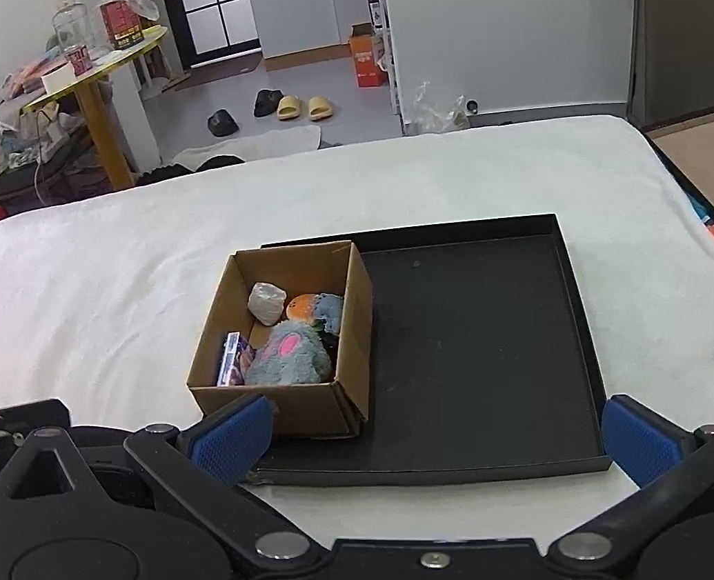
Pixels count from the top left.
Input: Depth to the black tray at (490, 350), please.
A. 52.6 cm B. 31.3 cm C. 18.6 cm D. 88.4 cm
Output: A
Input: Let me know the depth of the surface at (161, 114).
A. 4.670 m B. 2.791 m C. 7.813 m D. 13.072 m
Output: B
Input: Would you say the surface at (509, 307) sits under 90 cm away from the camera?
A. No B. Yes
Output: B
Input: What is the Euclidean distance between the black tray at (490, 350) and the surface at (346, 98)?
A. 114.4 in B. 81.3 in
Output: B
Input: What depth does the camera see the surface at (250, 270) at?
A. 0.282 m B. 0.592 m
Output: B
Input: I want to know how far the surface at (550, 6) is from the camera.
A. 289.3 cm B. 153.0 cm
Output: B
